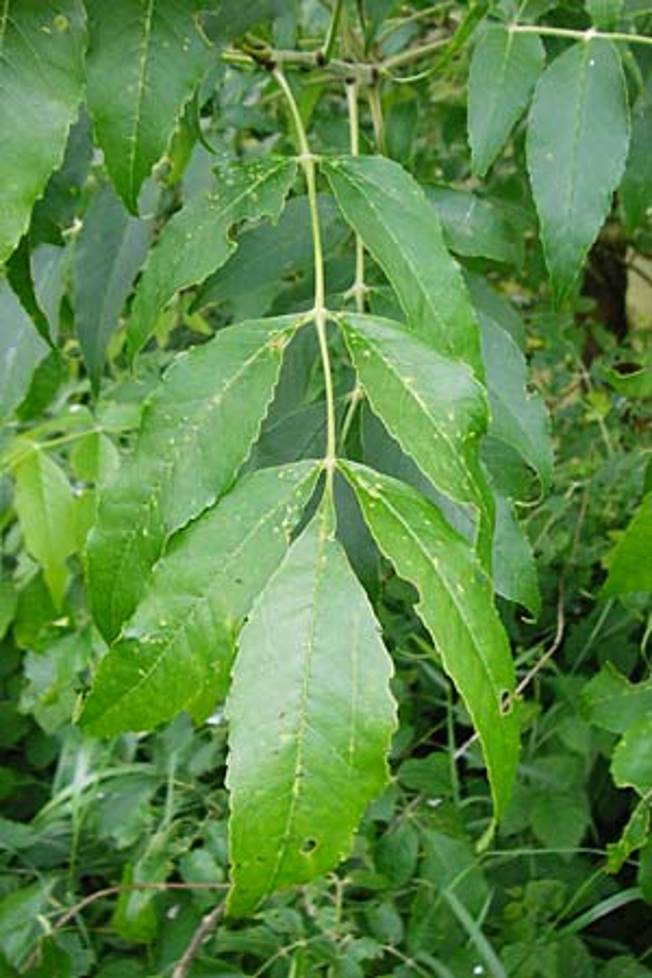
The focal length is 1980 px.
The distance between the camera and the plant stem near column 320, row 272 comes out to 58.8 cm.
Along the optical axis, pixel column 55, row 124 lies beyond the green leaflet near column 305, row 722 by 7.4 cm.
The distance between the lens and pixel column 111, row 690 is 50.7 cm.
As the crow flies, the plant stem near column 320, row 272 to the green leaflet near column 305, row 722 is 17.0 cm.
